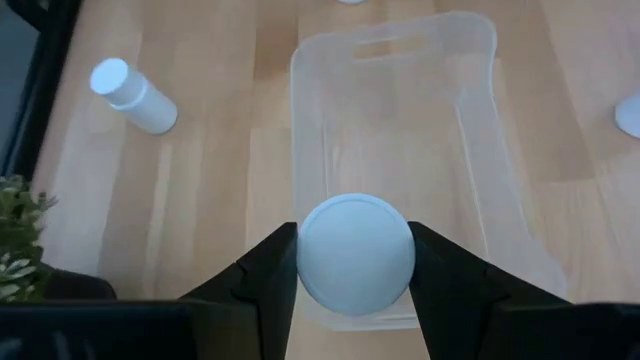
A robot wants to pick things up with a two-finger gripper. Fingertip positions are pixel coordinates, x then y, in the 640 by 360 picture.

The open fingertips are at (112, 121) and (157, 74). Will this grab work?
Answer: Yes

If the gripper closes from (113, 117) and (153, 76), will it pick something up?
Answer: Yes

